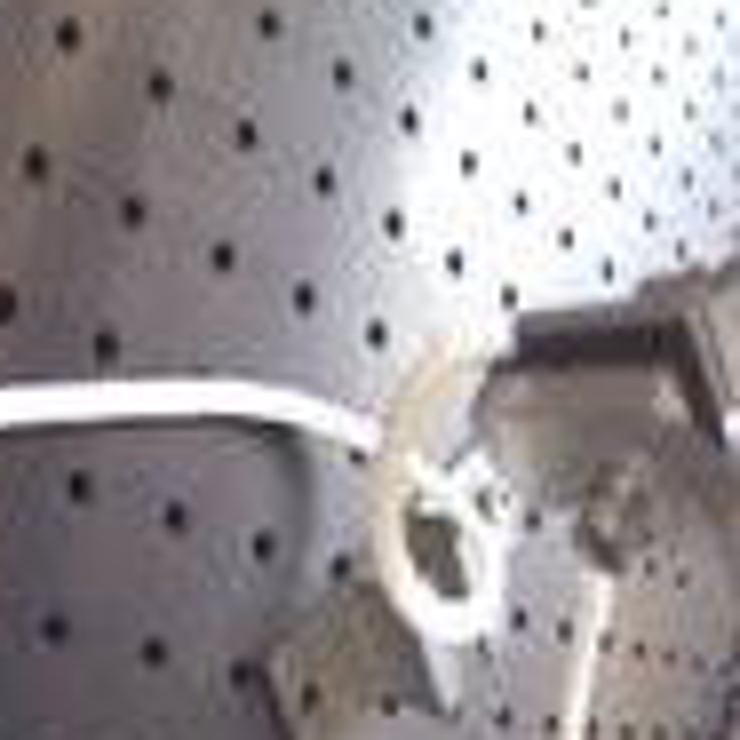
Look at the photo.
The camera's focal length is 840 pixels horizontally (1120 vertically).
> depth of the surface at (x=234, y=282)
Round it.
Around 8 inches.
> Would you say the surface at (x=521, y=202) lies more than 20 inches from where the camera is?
Nope
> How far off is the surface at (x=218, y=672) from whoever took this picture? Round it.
8 inches.
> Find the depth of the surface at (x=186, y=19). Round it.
Roughly 8 inches from the viewpoint.
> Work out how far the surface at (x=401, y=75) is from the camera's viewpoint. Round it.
It's about 9 inches away.
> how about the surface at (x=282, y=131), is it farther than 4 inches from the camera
Yep
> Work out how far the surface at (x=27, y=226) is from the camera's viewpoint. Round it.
The depth is 7 inches.
